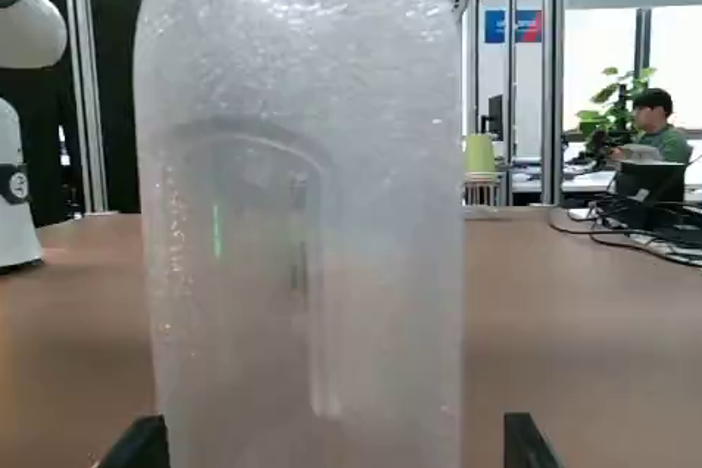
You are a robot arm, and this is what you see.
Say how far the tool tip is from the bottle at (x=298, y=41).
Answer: Roughly 9.9 cm
